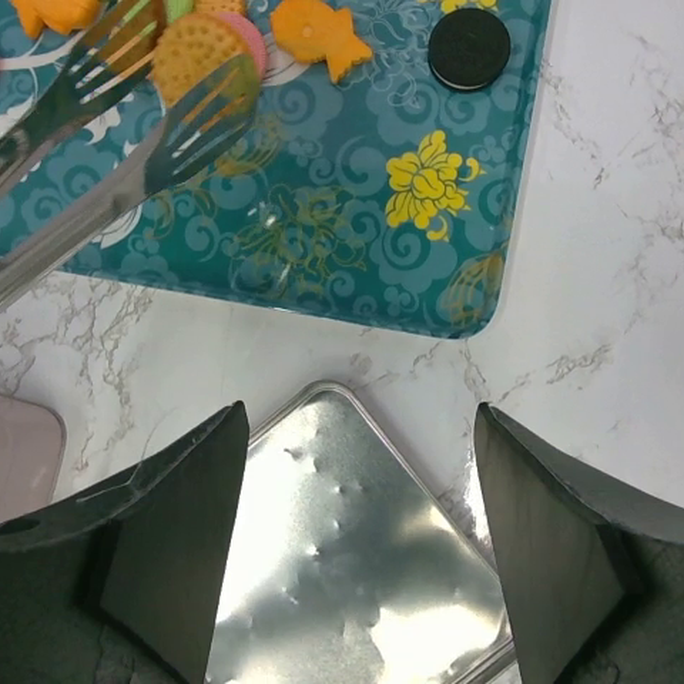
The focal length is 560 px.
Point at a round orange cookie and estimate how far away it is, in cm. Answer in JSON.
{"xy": [197, 57], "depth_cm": 21.9}
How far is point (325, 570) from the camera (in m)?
0.318
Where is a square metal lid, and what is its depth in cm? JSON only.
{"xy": [354, 570], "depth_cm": 31.6}
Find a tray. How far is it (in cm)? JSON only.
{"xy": [339, 214], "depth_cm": 32.6}
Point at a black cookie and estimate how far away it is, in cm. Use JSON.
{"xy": [469, 47], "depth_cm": 31.3}
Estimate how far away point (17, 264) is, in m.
0.189
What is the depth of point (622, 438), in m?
0.308
